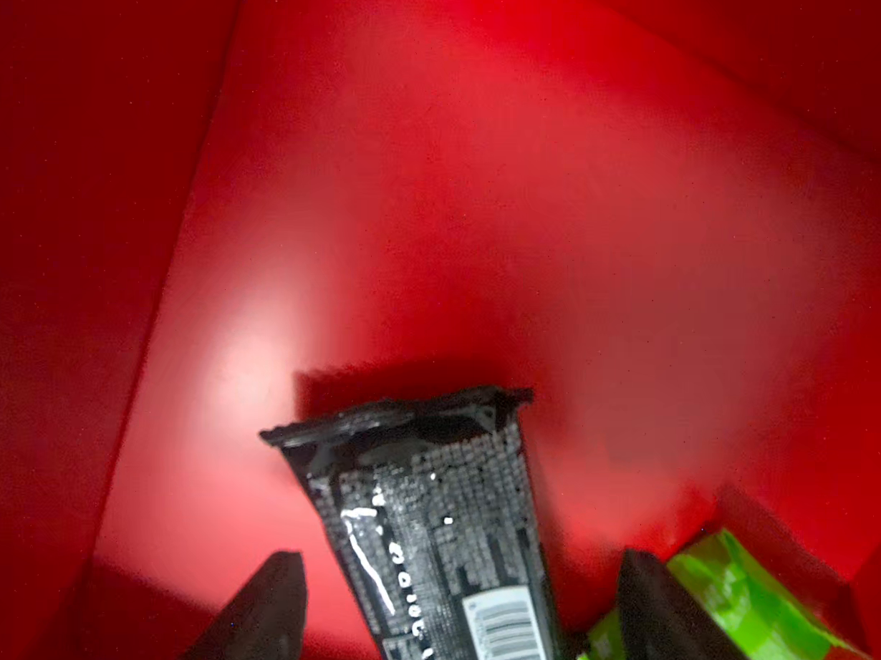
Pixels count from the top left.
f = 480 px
How far off is the black packet seen at <411, 475> from the hand's fingertips? 0.8 inches
